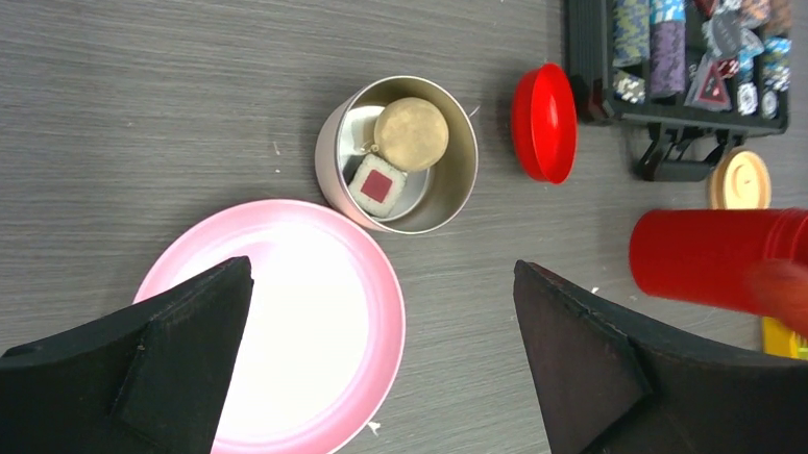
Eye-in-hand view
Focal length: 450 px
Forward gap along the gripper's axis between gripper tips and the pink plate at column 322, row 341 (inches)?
Approx. 2.8 inches.

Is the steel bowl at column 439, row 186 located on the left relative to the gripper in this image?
no

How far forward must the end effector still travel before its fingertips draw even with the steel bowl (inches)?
Approx. 7.3 inches.

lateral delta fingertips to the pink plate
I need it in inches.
Best guess: 2.0 inches to the left.

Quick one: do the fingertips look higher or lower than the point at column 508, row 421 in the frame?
In the frame, the fingertips appear higher than the point at column 508, row 421.

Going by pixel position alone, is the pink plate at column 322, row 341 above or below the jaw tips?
The pink plate at column 322, row 341 appears below the jaw tips in the picture.

